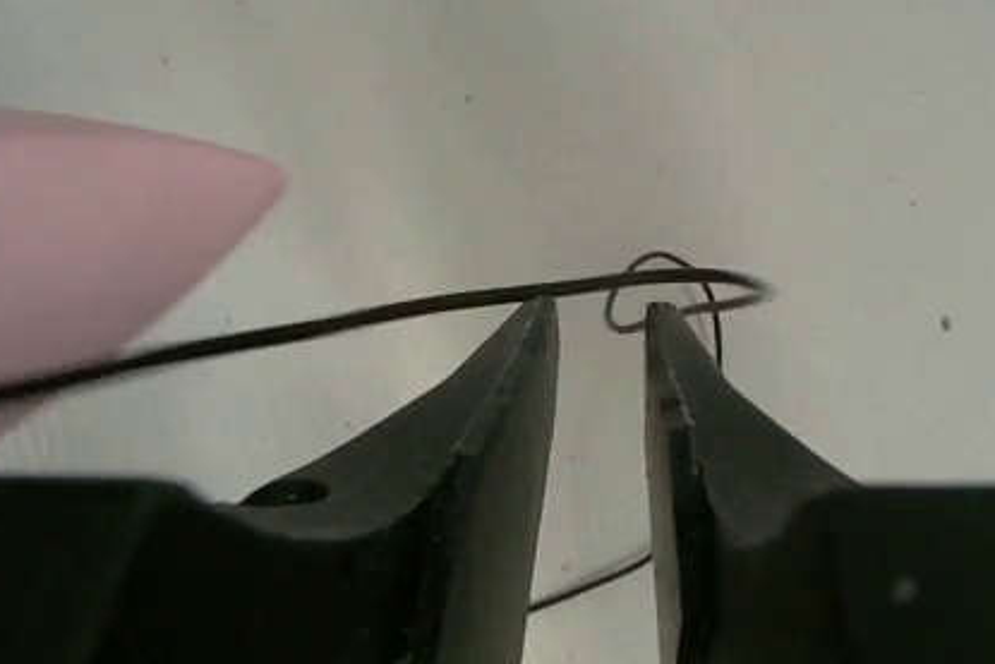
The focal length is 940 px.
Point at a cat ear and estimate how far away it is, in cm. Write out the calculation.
Pixel: (32, 236)
Edges: (76, 121), (76, 363)
Size in the image = 363 − 121 = 242 px
Physical size ≈ 3.0 cm
Distance = focal length × physical size ÷ size in the image = 940 × 3.0 ÷ 242 = 11.7 cm
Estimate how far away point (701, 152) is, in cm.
39.5
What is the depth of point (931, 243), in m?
0.425
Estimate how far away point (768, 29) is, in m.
0.416
